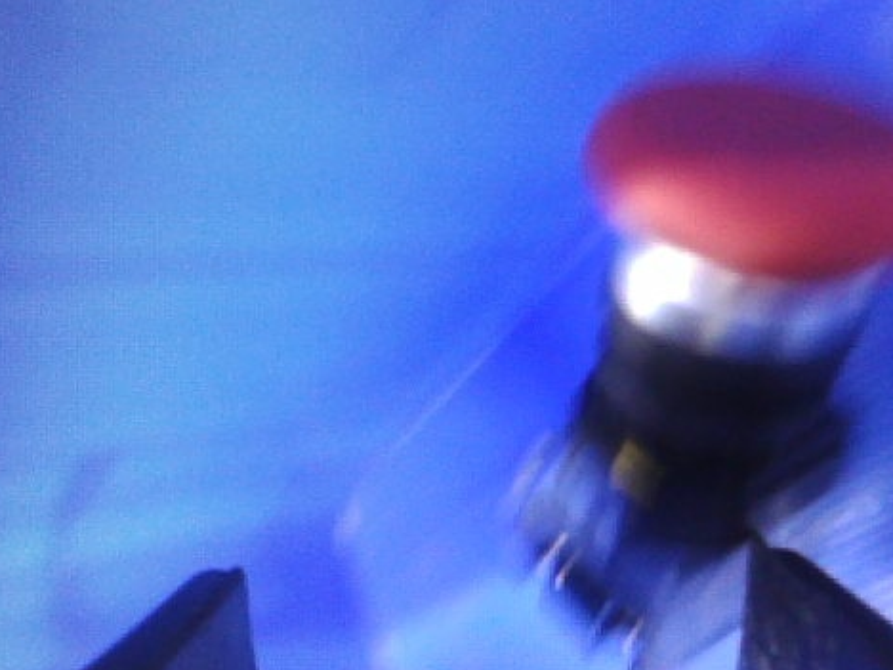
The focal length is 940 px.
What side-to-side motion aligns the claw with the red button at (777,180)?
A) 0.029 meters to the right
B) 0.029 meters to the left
A)
